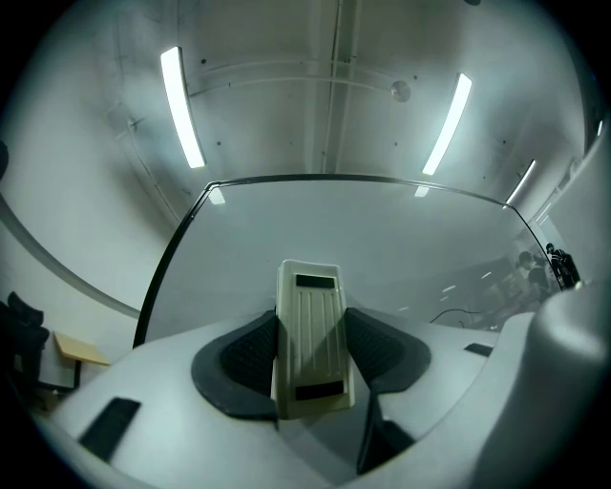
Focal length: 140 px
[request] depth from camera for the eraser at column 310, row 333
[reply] 8.8 centimetres
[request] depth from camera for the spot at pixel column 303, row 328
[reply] 8.9 centimetres
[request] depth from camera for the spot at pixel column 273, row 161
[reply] 202.5 centimetres
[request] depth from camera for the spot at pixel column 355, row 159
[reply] 208.7 centimetres
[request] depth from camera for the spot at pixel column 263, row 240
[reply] 17.6 centimetres
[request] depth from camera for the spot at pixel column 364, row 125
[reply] 166.3 centimetres
